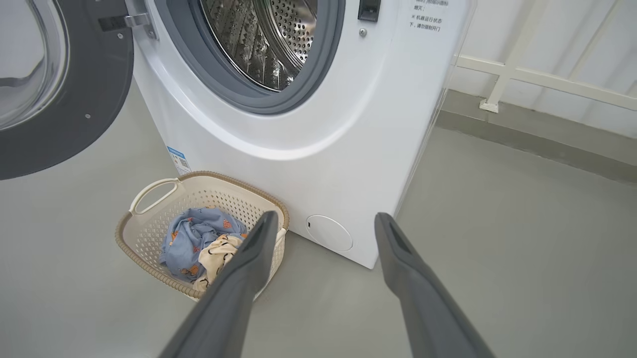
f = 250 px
(1) Point to the steel drum, then give the depth in inches. If it isn't there, say absent.
Solution: <268, 34>, 20.8 in
(2) What's the depth of the white railing at <537, 79> in this frame, in inches? Number only. If it isn't there, say absent.
Solution: 30.6
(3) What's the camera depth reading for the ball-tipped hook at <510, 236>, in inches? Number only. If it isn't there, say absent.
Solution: absent
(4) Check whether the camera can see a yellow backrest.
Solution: no
